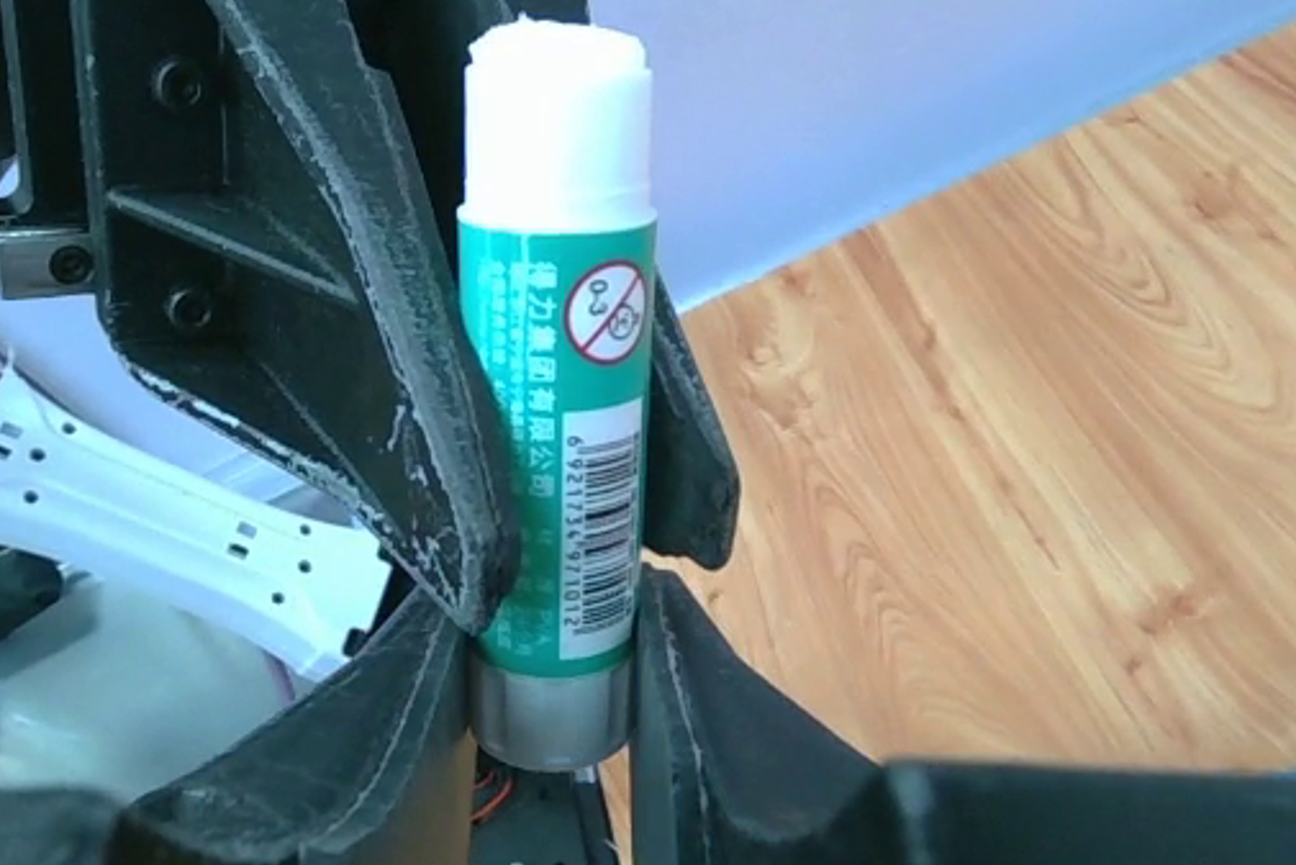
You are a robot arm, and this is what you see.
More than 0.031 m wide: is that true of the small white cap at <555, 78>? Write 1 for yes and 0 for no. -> 0
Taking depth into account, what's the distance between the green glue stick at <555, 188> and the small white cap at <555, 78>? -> It's about 0.009 m.
